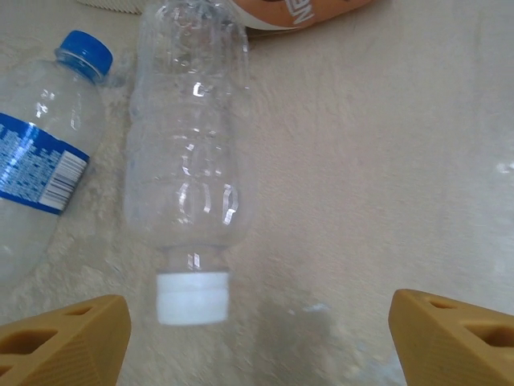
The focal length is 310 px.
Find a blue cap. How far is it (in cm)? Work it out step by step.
Pixel: (79, 43)
Edges: (83, 59), (94, 38)
Apparent size = √((94 - 83)² + (59 - 38)²) = 24 px
True size ≈ 1.6 cm
Distance = focal length · true size / apparent size = 310 · 1.6 / 24 = 20.7 cm
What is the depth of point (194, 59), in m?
0.160
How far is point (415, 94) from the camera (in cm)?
17.5
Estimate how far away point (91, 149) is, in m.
0.202
